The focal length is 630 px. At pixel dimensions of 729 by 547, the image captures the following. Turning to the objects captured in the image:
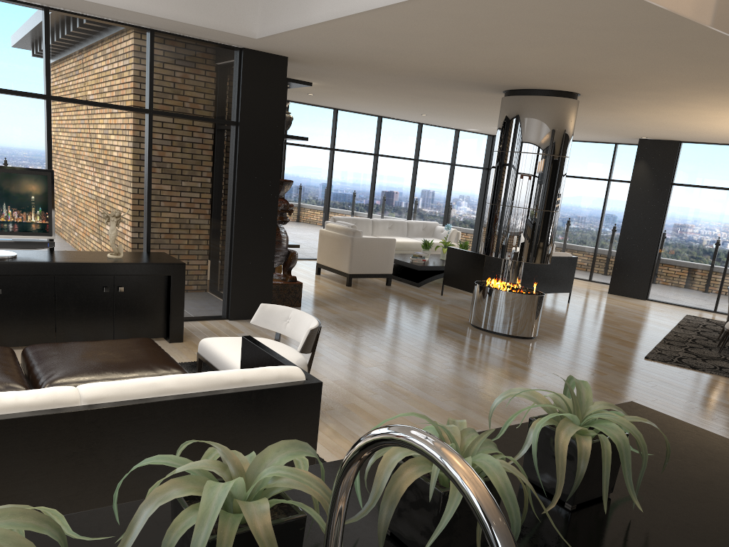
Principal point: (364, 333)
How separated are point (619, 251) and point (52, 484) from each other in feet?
35.6

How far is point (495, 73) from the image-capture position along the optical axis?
607 cm

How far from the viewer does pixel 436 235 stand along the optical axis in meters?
12.7

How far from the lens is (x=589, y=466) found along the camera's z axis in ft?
4.22

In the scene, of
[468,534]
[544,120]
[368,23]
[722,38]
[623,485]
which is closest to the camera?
[468,534]

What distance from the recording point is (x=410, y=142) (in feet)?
40.7

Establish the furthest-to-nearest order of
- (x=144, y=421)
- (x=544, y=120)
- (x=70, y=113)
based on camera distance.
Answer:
(x=544, y=120) > (x=70, y=113) > (x=144, y=421)

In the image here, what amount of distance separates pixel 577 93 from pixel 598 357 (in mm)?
2842

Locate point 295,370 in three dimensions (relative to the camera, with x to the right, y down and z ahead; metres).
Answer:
(-0.32, 0.17, 2.89)

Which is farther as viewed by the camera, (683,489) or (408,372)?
(408,372)

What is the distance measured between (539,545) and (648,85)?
19.3ft

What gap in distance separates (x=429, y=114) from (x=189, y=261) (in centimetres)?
581

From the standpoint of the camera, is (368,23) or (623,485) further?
(368,23)

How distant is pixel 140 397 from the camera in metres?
2.46

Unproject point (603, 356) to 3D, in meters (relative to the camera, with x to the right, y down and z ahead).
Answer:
(2.64, 0.25, 6.95)

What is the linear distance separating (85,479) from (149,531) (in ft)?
4.91

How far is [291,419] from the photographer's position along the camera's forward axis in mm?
2836

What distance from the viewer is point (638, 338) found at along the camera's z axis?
8033mm

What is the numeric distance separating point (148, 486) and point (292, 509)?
1.83 metres

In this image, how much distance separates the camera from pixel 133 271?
5.40 m

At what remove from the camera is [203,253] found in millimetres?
6524

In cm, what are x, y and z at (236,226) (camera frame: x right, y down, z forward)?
(-133, -112, 654)

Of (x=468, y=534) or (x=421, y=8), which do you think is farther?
(x=421, y=8)
